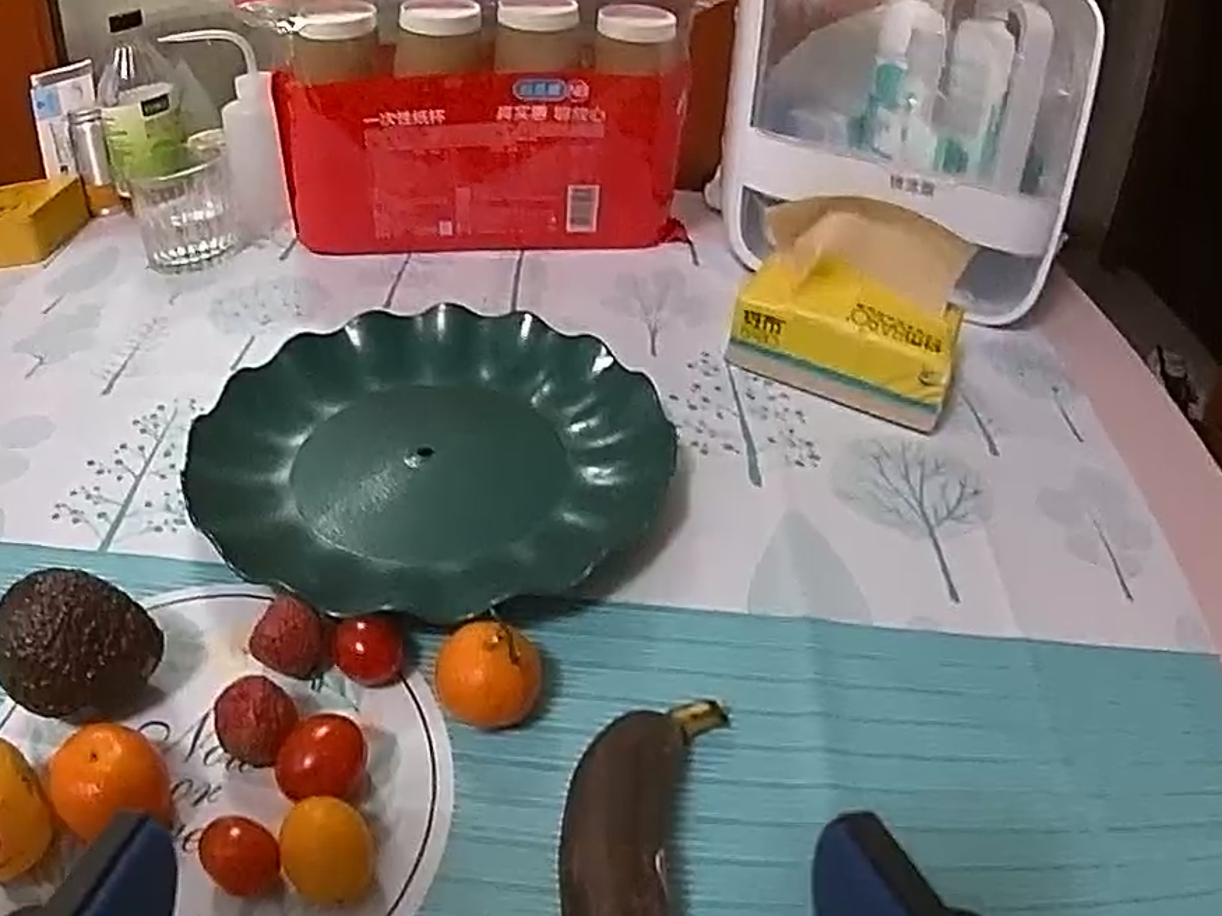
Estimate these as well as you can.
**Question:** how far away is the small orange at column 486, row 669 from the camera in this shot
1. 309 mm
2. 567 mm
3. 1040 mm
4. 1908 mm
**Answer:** 1

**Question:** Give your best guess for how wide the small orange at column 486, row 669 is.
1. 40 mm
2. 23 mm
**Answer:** 1

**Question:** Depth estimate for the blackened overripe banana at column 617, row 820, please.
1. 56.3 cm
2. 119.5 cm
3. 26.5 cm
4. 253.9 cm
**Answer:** 3

